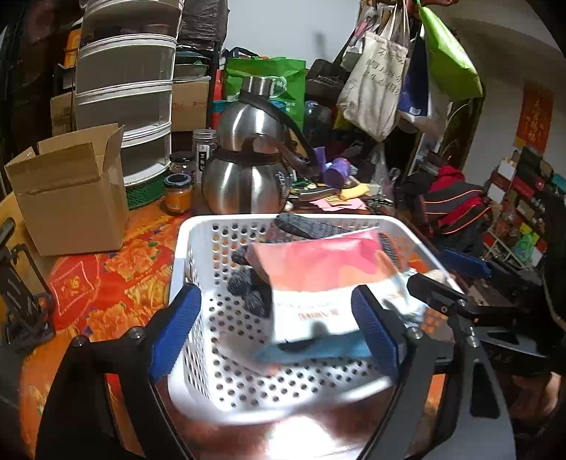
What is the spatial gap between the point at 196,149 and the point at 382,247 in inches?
17.15

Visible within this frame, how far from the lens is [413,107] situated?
0.592 metres

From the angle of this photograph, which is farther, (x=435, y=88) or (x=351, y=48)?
(x=351, y=48)

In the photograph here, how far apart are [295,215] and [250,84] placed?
0.228m

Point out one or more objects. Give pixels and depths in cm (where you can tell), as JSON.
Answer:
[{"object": "steel kettle", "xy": [249, 177], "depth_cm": 34.5}, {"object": "open cardboard box", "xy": [71, 191]}, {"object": "white perforated basket", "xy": [227, 325], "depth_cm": 25.8}]

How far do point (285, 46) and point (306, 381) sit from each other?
57.41 inches

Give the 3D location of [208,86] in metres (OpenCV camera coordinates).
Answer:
(-0.283, -0.553, 0.702)

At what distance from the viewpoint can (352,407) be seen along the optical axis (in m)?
0.196

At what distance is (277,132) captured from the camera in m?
0.329

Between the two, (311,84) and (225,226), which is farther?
(311,84)

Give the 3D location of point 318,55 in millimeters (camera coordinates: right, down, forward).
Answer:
(231, -1077, 1062)

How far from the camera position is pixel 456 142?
1.657 metres

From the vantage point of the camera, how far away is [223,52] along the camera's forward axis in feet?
2.886

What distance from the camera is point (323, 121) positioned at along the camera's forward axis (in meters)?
1.038

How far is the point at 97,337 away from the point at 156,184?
14.13 inches

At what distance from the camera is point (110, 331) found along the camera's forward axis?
208 mm

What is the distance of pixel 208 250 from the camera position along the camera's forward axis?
10.31 inches

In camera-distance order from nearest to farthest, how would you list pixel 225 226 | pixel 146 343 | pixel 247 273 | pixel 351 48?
1. pixel 146 343
2. pixel 247 273
3. pixel 225 226
4. pixel 351 48
